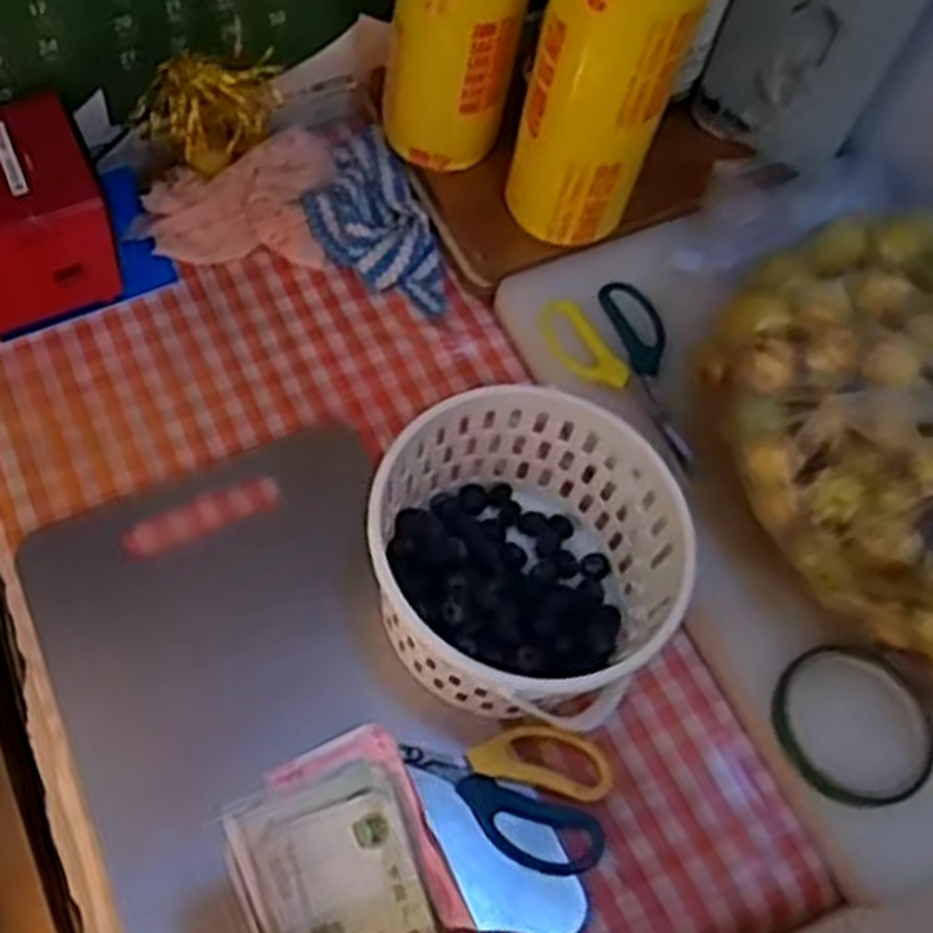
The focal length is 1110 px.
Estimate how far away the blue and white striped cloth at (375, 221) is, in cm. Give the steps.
Opposite edges: (345, 132), (438, 318)
Actual span ≈ 15.9 cm
Span in pixels = √((438 - 345)² + (318 - 132)²) = 208 px
Depth = focal length × actual span / span in pixels = 1110 × 15.9 / 208 = 84.9 cm
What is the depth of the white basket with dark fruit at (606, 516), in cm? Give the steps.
Opposite edges: (534, 384), (534, 719)
Actual span ≈ 19.9 cm
Span in pixels = 719 - 384 = 335 px
Depth = focal length × actual span / span in pixels = 1110 × 19.9 / 335 = 65.9 cm
